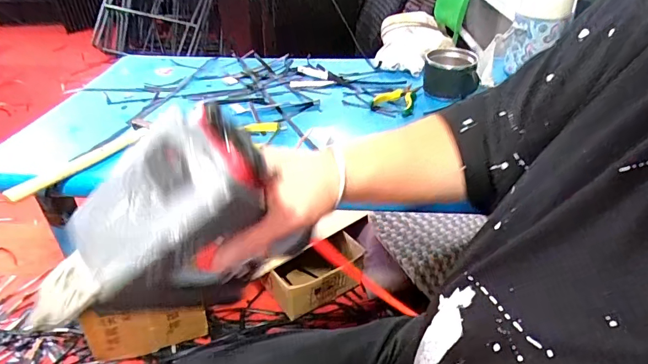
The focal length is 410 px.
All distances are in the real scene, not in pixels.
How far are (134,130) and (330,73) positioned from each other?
1.488 feet

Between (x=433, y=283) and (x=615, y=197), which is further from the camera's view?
(x=433, y=283)

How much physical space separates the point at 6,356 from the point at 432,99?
114.1 cm

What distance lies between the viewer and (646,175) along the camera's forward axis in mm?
187

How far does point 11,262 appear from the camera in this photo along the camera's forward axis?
4.090 ft

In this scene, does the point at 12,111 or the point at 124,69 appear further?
the point at 12,111

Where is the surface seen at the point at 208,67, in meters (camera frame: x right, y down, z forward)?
(-0.299, -0.295, 1.075)

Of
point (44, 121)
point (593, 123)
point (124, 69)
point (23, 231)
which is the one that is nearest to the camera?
point (593, 123)

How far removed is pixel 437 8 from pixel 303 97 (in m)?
1.298

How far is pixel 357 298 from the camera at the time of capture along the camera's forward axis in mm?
1096

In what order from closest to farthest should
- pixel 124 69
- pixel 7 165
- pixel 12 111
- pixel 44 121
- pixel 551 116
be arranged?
1. pixel 551 116
2. pixel 7 165
3. pixel 44 121
4. pixel 124 69
5. pixel 12 111

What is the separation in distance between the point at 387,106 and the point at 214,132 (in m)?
0.705

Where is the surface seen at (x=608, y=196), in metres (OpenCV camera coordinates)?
(0.135, 0.007, 0.197)

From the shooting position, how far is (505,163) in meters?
0.347

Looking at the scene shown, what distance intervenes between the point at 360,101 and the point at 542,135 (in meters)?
0.624

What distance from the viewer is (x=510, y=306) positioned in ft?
0.693

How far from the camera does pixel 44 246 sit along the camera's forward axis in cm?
126.2

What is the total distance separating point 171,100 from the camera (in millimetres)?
928

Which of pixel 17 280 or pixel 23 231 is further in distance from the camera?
pixel 23 231

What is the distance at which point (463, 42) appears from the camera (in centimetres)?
183.5

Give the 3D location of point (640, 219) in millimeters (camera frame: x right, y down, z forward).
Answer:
(141, 17, 185)

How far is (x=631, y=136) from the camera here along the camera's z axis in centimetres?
20.0

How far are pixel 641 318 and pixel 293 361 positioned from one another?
0.990 ft
